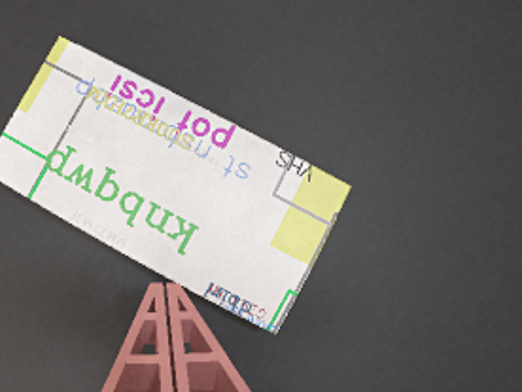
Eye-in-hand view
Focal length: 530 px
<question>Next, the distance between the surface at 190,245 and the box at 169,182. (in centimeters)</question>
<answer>Approximately 3 cm</answer>
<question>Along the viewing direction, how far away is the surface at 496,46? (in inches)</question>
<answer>Approximately 10 in</answer>
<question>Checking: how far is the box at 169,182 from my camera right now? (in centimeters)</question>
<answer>Approximately 21 cm</answer>
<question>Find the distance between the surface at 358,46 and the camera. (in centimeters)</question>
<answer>Approximately 25 cm</answer>
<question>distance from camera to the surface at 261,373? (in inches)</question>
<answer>Approximately 9 in</answer>
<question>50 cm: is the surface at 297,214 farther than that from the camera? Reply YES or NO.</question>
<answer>NO</answer>
